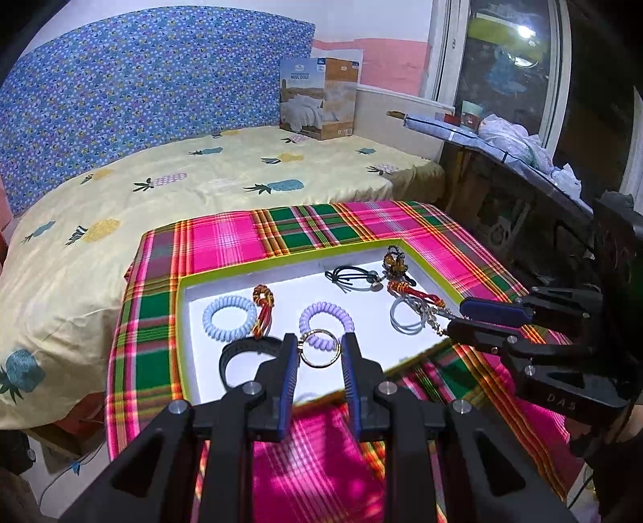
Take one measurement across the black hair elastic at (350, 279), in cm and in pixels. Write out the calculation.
True span: about 6.6 cm
Edges: (328, 279), (383, 279)
Span in pixels = 383 - 328 = 55 px
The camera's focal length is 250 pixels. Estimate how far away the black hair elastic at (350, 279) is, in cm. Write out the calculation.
Depth = focal length * true span / span in pixels = 250 * 6.6 / 55 = 30.0 cm
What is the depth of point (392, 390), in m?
0.08
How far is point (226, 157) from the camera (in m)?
0.88
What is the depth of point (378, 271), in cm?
30.8
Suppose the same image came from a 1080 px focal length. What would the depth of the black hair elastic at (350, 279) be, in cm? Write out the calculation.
Depth = focal length * true span / span in pixels = 1080 * 6.6 / 55 = 129.6 cm
